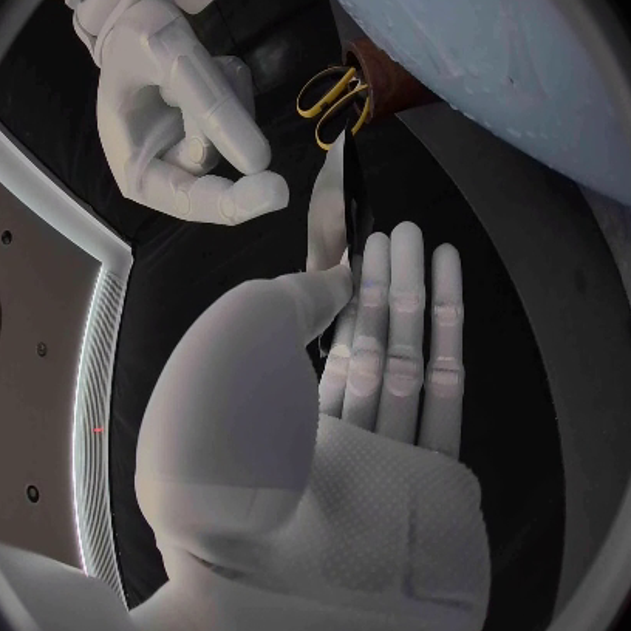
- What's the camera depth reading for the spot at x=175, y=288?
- Approximately 85.1 centimeters
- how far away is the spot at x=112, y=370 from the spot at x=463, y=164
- Approximately 158.0 centimeters
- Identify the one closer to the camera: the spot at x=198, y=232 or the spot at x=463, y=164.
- The spot at x=463, y=164
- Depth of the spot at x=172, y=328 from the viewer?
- Approximately 79.0 centimeters
